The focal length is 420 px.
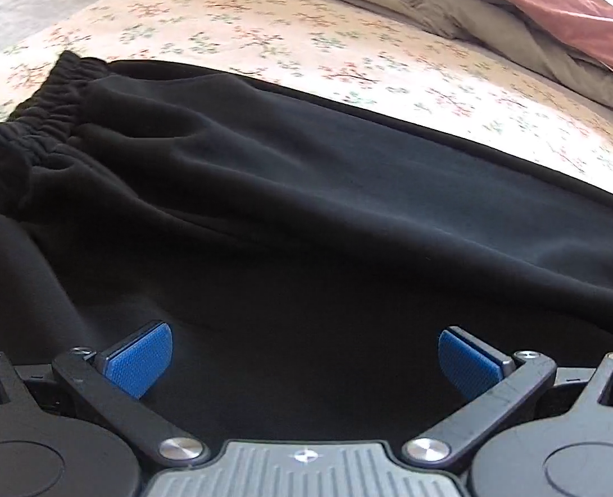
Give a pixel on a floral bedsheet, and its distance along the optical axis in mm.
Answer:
(262, 27), 442 mm

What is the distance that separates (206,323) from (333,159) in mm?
152

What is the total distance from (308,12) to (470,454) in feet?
1.889

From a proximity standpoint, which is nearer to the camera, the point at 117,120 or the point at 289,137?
the point at 117,120

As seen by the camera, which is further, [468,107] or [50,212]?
[468,107]

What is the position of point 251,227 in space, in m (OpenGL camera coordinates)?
(-0.027, 0.010, -0.203)

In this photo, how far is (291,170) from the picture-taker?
25.5 cm

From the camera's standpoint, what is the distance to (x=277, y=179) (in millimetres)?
240

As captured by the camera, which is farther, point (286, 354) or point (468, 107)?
point (468, 107)

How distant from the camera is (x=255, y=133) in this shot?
0.921 feet

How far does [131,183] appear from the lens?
0.207 metres

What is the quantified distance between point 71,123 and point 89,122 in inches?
0.54

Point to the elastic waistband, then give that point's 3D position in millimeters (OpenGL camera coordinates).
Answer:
[15, 139], at (-165, 60, -190)

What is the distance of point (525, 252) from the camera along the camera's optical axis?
0.872 feet

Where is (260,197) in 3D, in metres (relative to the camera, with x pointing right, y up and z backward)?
(-0.022, 0.025, -0.203)

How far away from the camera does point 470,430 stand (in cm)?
6.7

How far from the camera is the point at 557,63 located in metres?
0.573

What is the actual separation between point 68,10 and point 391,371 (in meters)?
0.539

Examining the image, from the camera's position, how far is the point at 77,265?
0.183 metres
